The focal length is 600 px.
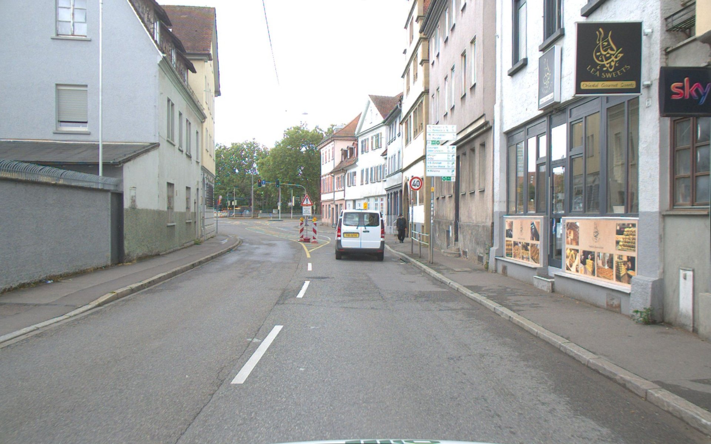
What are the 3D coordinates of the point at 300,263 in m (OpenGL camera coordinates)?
(-2.11, -1.52, -20.84)

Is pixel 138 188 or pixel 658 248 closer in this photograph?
pixel 658 248

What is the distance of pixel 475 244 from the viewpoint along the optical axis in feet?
65.6

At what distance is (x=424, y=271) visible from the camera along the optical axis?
752 inches

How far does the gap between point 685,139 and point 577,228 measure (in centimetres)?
347

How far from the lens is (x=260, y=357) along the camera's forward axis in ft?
22.2

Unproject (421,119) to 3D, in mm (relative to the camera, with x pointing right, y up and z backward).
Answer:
(3420, 5322, -33826)

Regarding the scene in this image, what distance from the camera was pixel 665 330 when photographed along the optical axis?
7789mm

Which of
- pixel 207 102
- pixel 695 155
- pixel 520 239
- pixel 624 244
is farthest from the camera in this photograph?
pixel 207 102

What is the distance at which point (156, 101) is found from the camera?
22.1m

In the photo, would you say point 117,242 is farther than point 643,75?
Yes

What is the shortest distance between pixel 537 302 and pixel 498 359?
13.6 feet

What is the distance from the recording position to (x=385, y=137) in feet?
189

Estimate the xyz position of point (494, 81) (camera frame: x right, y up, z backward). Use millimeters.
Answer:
(3935, 3851, -17628)

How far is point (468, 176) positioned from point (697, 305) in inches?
547

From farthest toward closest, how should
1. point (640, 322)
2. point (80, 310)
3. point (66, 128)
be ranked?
point (66, 128), point (80, 310), point (640, 322)

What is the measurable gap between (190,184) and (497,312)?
23.1 metres

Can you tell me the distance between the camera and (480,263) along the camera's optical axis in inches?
762

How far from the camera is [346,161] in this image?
244ft

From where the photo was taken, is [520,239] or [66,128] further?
[66,128]

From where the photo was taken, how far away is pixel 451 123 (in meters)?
23.0

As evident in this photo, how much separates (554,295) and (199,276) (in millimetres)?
9712

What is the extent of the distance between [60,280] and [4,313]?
3747 millimetres
